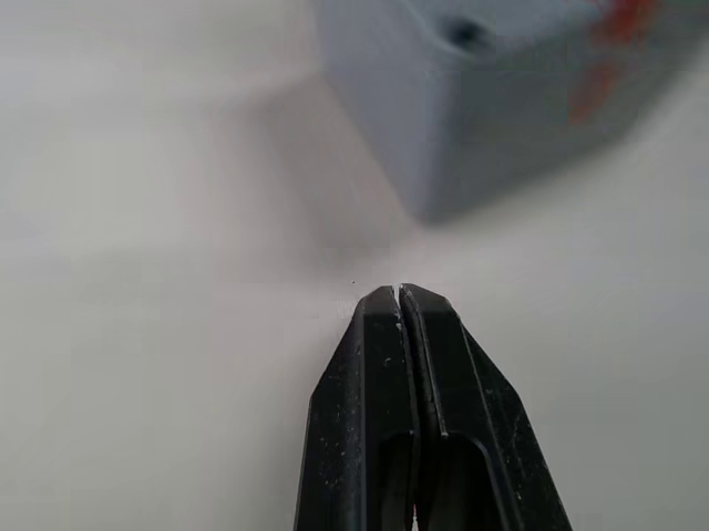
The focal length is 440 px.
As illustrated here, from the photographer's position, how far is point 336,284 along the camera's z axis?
0.105 meters

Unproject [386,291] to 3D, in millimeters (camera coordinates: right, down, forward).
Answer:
(6, 6, 90)

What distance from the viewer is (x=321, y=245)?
0.387ft

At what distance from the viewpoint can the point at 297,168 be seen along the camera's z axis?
0.121 meters

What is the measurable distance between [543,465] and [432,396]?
17mm

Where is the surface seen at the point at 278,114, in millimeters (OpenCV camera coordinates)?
(-22, -42, 123)

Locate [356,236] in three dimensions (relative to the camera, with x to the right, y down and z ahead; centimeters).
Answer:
(0.0, -0.7, 11.4)

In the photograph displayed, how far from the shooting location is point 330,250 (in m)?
0.115

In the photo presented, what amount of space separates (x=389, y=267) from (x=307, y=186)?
0.034m

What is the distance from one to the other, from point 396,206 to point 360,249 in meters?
0.015

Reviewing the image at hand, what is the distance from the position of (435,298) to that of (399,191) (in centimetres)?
4.5

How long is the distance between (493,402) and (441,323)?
1.6 cm

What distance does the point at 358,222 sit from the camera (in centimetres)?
11.8

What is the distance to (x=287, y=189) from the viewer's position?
12.1 centimetres

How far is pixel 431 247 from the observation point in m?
0.114

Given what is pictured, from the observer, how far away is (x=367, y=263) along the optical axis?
4.42 inches

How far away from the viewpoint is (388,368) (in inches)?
2.62

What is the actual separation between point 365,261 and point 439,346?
0.045 m
